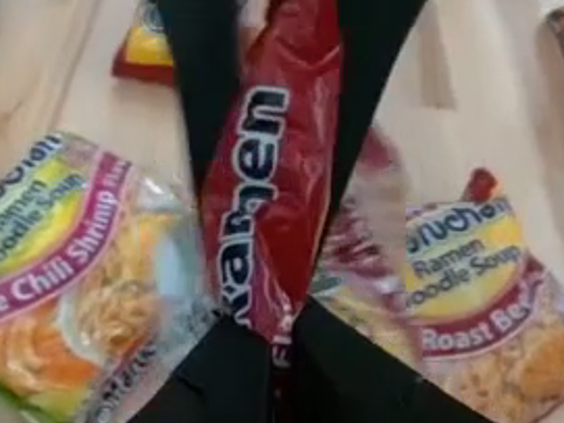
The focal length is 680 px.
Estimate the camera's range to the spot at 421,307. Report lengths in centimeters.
About 30.8 cm

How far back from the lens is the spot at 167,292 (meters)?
About 0.289 m

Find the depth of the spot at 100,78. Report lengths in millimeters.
About 399 mm

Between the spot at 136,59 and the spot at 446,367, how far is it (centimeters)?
About 23.8 cm

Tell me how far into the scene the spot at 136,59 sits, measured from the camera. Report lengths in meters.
About 0.388 m

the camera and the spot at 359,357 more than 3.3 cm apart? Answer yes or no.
Yes

